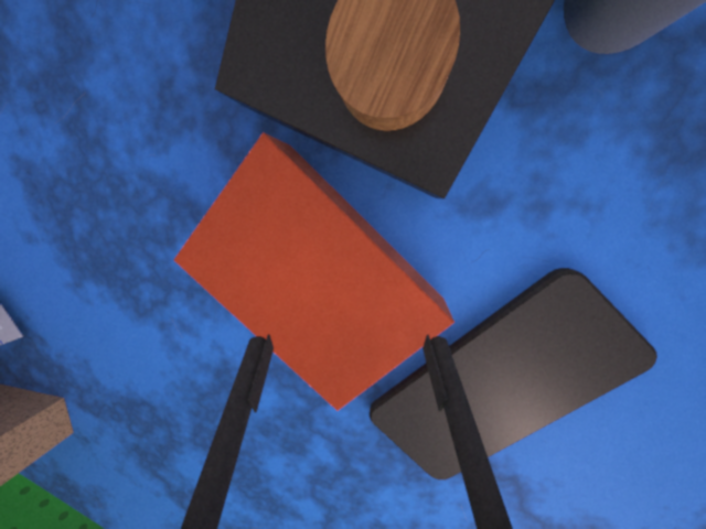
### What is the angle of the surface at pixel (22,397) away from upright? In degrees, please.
Around 0°

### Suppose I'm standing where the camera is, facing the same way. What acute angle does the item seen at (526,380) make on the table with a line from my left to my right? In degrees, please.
Around 47°

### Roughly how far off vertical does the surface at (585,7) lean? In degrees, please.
Around 0°

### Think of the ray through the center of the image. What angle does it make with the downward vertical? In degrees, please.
Around 18°

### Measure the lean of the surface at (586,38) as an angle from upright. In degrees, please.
Around 0°

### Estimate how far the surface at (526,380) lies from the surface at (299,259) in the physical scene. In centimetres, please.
Around 15cm

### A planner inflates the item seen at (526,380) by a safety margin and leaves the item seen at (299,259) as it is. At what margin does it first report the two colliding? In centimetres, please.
Around 3cm

